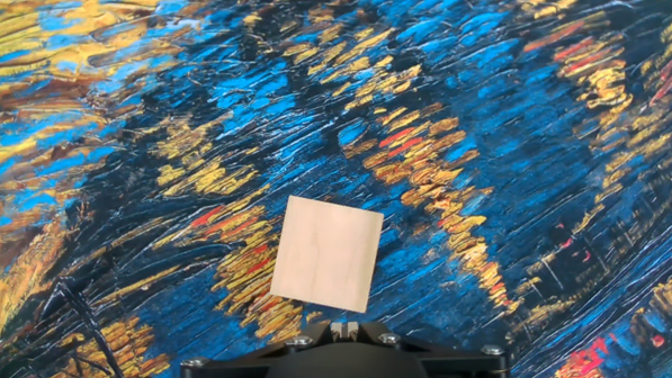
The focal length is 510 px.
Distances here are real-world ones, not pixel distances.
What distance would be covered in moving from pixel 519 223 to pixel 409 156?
93 millimetres

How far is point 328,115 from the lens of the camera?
0.373 m

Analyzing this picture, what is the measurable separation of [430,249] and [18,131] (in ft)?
1.023

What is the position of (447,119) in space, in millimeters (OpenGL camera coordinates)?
(81, 50, -370)

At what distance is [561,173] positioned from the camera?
366mm

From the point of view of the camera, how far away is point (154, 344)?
36.6 cm

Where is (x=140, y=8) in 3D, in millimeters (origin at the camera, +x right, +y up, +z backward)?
(-143, 132, -381)

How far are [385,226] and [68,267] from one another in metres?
0.230

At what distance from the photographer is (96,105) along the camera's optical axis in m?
0.377

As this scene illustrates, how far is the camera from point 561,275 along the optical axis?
36.2 cm

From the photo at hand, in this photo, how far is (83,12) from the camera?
0.382m

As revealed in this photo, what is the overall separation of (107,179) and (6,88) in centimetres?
10.1

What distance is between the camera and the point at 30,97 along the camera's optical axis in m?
0.379

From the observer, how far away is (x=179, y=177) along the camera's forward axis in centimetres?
37.3

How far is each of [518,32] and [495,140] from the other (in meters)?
0.081

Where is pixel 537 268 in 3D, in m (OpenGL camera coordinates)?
(0.145, -0.057, -0.362)

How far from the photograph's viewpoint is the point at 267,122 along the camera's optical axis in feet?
1.224

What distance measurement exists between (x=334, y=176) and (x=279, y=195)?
43 mm
